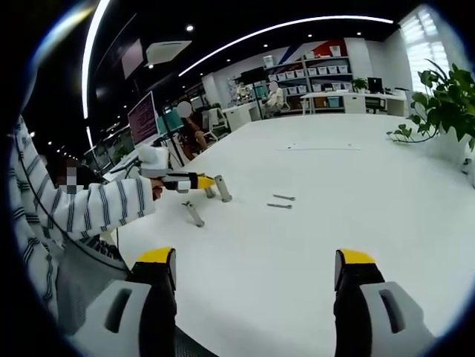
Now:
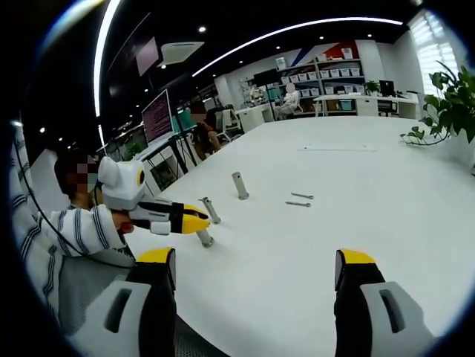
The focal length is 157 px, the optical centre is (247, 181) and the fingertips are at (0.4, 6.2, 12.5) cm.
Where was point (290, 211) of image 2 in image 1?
[272, 213]
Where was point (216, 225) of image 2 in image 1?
[200, 229]
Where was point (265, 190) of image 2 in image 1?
[248, 191]
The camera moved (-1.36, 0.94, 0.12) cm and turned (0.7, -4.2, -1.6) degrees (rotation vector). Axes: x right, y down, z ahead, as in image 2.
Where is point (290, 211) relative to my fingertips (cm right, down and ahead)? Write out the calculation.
Same point in image 1: (272, 213)
Lens distortion: small
Corrected for the turn = (272, 213) rotated by (-0.7, 4.2, 1.6) degrees = (283, 216)
Parallax in x = 283 - 290 = -7 px, too small to triangulate
Depth ~ 29.3 cm
Right of the camera ~ 8.2 cm
Down from the camera ~ 5.7 cm
From the fingertips = (right, down, depth) - fingertips = (8.2, 5.7, 29.3) - (0.4, 6.2, 12.5) = (7.8, -0.5, 16.8) cm
If I closed now, would that point be between the fingertips? no
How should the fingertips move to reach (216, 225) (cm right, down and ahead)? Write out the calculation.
Same point in image 1: (200, 229)
Lens distortion: small
Corrected for the turn = (200, 229) rotated by (-0.7, 4.2, 1.6) degrees = (211, 229)
Parallax in x = 211 - 216 = -5 px, too small to triangulate
Depth ~ 31.8 cm
Right of the camera ~ -6.7 cm
Down from the camera ~ 9.2 cm
From the fingertips = (right, down, depth) - fingertips = (-6.7, 9.2, 31.8) - (0.4, 6.2, 12.5) = (-7.1, 3.0, 19.3) cm
If I closed now, would that point be between the fingertips? no
